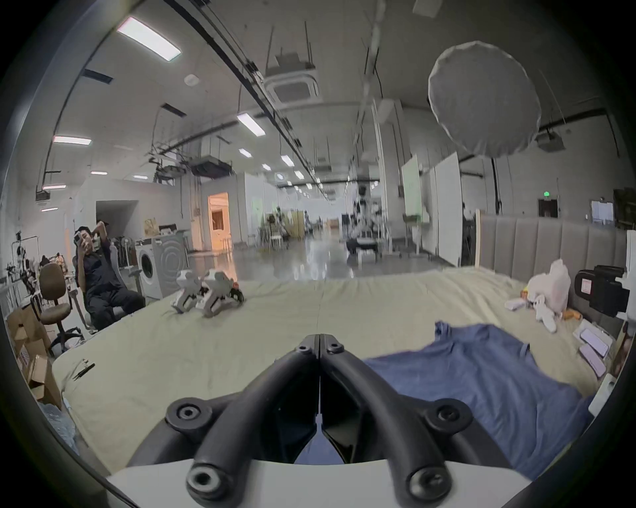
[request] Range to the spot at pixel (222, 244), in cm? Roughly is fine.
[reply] About 671 cm from the camera.
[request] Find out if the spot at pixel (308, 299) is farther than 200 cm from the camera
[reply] No
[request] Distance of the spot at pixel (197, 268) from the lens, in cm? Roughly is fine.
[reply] About 411 cm.
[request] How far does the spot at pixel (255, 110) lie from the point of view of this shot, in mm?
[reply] The camera is 3803 mm from the spot at pixel (255, 110).
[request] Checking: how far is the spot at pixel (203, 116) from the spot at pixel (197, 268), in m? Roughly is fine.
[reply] Estimated: 4.56 m.
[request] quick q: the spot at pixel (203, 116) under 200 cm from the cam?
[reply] No
